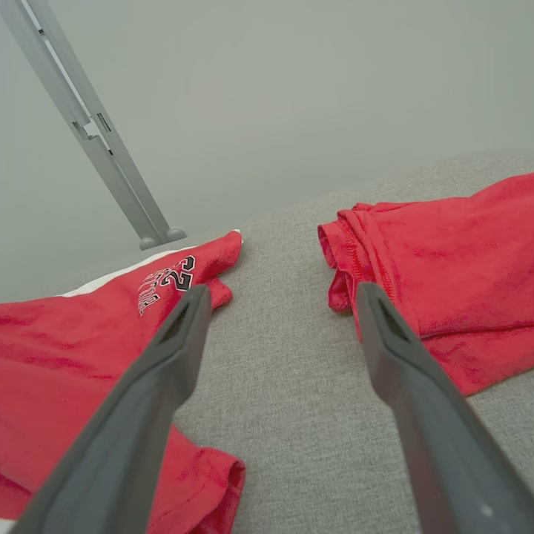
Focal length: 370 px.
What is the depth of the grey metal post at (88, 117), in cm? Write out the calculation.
Actual span ≈ 7.9 cm
Edge pixels: (70, 129), (105, 108)
Span in the image = sqrt((105 - 70)^2 + (129 - 108)^2) = 41 px
Distance from the camera = focal length * actual span / span in the image = 370 * 7.9 / 41 = 71.3 cm
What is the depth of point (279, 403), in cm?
22.8
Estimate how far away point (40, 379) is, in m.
0.23
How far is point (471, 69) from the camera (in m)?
0.67
